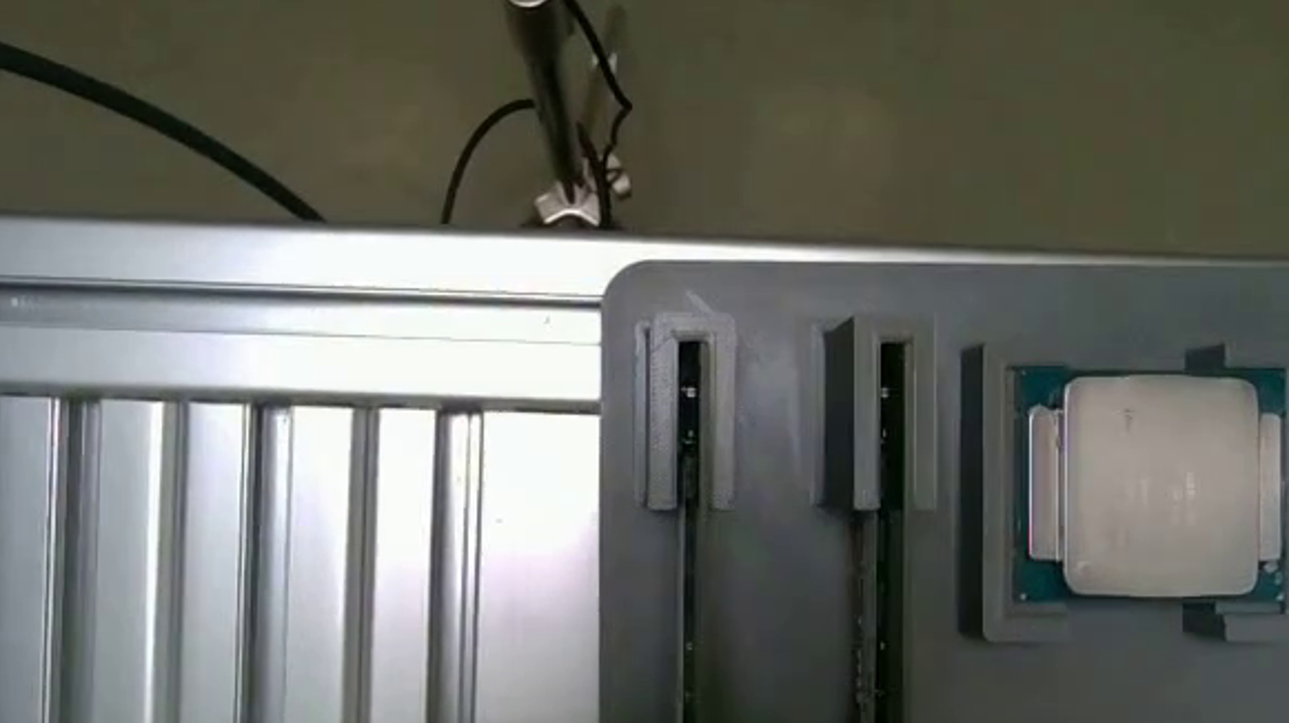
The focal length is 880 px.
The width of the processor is 5 centimetres.
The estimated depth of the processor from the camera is 16 centimetres.
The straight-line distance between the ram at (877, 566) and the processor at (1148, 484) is 5 centimetres.
